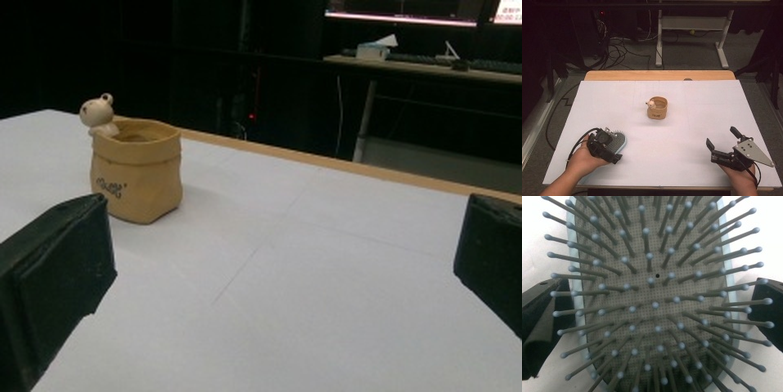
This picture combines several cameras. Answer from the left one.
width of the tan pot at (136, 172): 7.9cm
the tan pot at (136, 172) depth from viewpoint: 29.7cm
